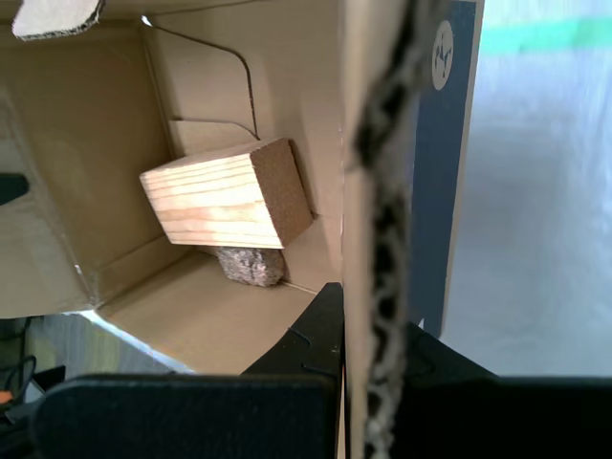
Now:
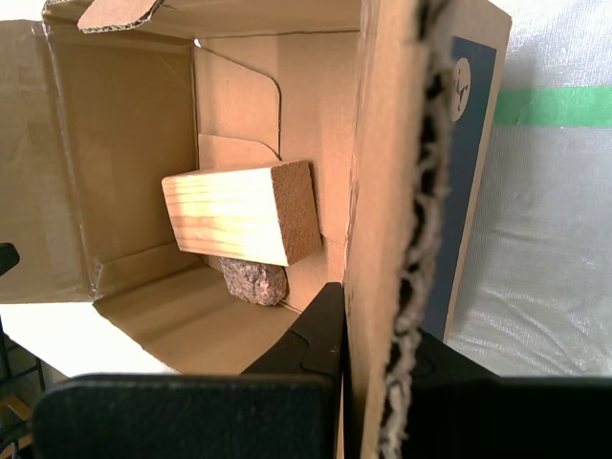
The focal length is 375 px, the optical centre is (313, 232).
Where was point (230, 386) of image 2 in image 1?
on the gripper
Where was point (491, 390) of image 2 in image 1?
on the gripper
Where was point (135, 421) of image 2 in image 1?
on the gripper
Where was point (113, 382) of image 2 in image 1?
on the gripper
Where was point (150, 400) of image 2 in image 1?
on the gripper
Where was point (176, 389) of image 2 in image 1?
on the gripper
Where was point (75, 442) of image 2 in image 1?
on the gripper
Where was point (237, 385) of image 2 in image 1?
on the gripper
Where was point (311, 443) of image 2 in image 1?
on the gripper
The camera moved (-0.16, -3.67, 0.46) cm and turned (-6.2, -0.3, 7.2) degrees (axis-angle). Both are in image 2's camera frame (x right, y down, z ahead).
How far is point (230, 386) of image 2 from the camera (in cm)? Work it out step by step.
Same point in image 1: it moves with the camera, so can't triangulate
Depth by eye ≈ 3.5 cm
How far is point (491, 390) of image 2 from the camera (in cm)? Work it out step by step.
Same point in image 1: it moves with the camera, so can't triangulate
Depth by eye ≈ 3.6 cm
